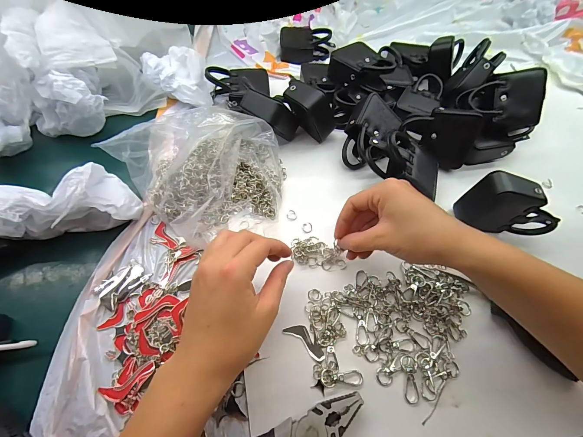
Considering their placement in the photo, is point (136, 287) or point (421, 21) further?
point (421, 21)

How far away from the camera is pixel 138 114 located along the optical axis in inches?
16.66

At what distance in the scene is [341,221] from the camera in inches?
11.38

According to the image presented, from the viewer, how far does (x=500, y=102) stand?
37.7 centimetres

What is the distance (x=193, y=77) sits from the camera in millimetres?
419

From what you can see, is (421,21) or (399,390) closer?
(399,390)

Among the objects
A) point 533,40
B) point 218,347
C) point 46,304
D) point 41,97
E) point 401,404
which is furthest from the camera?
point 533,40

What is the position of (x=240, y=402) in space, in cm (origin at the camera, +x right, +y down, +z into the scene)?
(-4.6, 16.6, 24.7)

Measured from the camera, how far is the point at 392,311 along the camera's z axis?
11.55 inches

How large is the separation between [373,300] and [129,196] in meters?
0.301

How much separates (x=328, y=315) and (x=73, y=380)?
0.785 feet

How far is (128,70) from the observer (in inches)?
16.17

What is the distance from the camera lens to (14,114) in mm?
365

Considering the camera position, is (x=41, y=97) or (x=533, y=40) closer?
(x=41, y=97)

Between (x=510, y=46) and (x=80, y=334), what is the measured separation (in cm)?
86.3

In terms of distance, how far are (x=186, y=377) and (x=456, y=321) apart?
0.269 m

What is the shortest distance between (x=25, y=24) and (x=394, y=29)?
25.11 inches

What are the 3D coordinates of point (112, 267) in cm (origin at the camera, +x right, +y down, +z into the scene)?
(-19.6, 5.4, 30.0)

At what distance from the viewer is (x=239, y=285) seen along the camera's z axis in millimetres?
202

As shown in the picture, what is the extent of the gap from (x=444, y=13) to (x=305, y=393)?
822 millimetres

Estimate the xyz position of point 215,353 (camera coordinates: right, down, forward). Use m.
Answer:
(-0.054, 0.095, 0.193)

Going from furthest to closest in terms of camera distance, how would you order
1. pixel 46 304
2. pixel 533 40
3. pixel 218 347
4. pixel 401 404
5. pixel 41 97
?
pixel 533 40 → pixel 41 97 → pixel 46 304 → pixel 401 404 → pixel 218 347

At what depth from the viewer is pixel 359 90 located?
43.7 cm
